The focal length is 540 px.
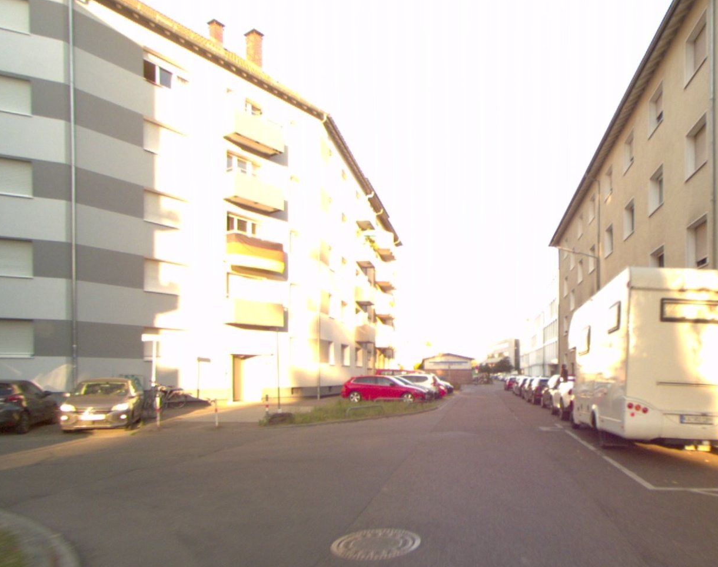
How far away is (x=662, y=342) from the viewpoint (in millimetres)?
7603

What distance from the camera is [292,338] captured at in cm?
2922

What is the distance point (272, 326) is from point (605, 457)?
19.7 metres

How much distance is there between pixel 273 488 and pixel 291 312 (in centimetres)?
2124

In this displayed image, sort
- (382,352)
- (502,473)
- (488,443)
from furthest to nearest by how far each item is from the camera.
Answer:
(382,352)
(488,443)
(502,473)

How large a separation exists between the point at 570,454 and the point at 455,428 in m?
5.51

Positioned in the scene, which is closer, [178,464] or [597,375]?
[597,375]

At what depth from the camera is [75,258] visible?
22.3m

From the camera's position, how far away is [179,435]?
622 inches

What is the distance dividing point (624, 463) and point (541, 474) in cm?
193

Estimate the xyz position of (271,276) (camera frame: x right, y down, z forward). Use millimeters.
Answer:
(-4005, -209, 28315)

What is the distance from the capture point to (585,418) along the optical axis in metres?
10.6

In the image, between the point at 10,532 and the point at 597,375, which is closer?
the point at 10,532

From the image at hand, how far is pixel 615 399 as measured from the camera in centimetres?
812

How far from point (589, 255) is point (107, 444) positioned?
82.9ft

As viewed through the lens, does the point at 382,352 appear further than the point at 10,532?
Yes

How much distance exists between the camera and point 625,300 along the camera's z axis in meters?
8.11

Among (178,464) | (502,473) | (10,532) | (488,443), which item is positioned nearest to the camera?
(10,532)

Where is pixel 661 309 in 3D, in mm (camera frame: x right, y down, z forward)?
(4700, 344, 7668)

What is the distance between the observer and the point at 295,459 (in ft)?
33.6

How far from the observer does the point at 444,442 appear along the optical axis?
12.0 m

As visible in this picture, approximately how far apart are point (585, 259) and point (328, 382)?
1858 cm

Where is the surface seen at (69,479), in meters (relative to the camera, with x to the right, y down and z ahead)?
(-4.52, 3.19, 9.28)
